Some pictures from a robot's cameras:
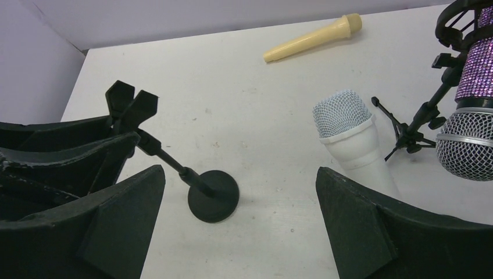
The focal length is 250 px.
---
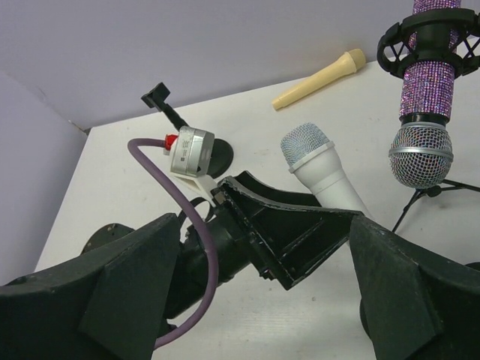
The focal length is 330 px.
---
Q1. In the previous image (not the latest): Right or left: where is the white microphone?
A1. Right.

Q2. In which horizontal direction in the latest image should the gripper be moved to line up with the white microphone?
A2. Right.

